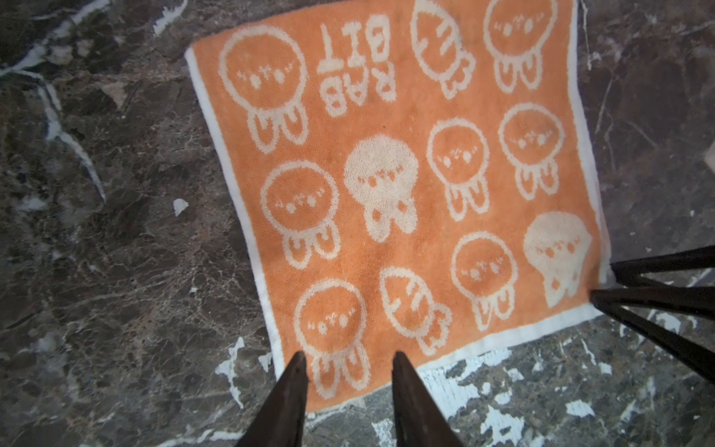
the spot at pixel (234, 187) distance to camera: 16 cm.
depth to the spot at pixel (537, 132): 19 cm.
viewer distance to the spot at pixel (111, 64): 15 cm.
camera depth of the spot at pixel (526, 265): 18 cm.
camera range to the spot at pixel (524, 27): 19 cm.
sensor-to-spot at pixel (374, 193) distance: 17 cm.
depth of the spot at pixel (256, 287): 17 cm.
